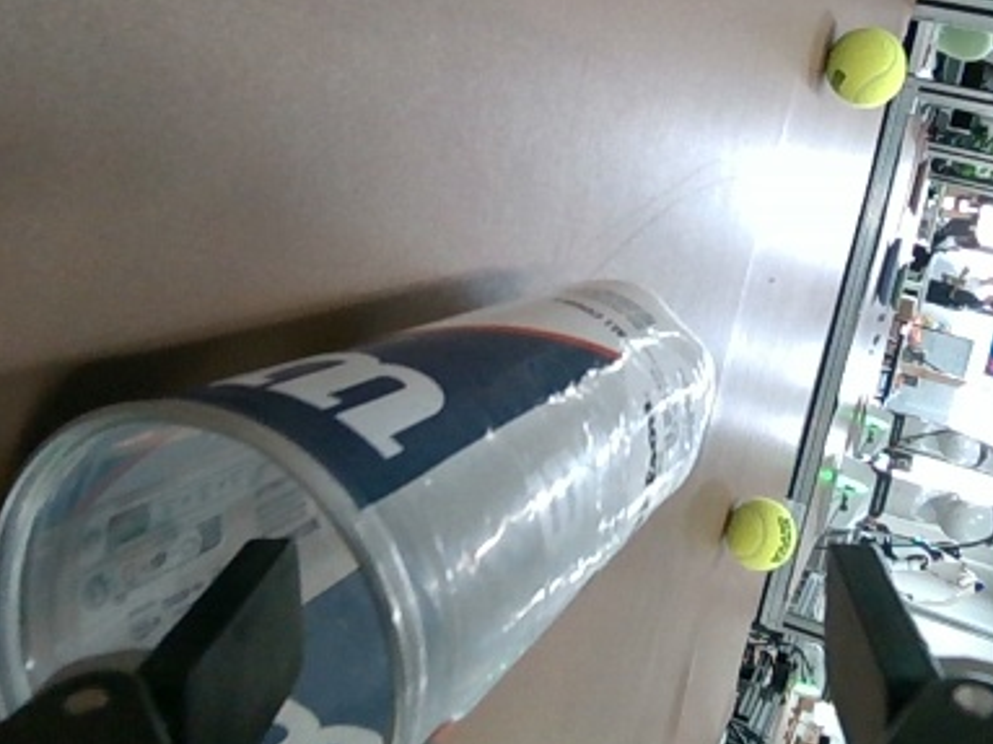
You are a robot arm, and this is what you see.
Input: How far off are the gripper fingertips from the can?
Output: My estimate: 29 millimeters.
